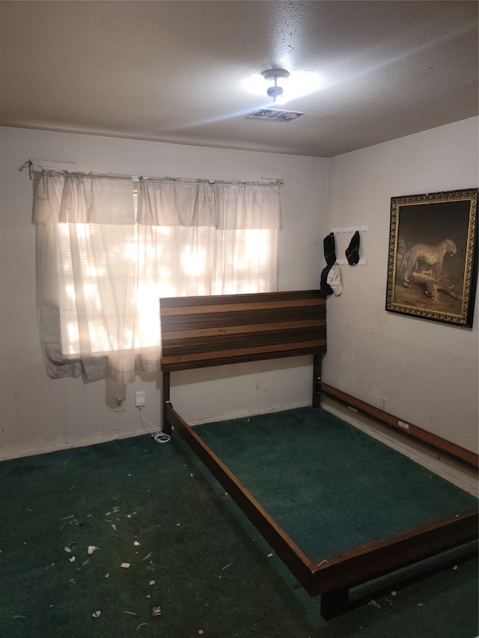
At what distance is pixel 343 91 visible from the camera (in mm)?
2338

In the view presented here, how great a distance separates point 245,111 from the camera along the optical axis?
8.98 ft

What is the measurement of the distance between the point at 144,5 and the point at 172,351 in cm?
268

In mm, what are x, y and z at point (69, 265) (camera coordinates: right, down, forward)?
(-1374, -429, 3449)

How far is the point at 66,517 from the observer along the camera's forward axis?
2.77 meters

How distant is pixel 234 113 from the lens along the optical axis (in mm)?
2789

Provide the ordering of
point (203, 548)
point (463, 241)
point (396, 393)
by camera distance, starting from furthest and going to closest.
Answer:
point (396, 393), point (463, 241), point (203, 548)

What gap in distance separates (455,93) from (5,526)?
12.2 ft

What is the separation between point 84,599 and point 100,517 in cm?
66

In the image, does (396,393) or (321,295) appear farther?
(321,295)

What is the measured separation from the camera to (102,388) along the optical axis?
148 inches

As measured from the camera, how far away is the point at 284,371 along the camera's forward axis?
14.9 ft

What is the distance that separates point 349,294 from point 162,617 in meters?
3.06

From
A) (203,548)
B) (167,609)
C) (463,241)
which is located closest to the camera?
(167,609)

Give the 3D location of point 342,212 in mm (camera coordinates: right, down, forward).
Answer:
(1013, -1046, 4207)

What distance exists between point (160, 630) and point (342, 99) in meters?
2.91

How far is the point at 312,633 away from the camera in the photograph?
197 cm

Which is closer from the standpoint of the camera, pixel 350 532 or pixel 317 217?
pixel 350 532

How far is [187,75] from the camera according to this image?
213cm

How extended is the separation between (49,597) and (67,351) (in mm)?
1874

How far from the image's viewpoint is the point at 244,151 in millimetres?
3998

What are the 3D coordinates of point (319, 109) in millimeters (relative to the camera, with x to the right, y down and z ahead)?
(502, -1307, 2666)

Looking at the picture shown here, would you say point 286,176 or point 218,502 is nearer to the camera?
point 218,502
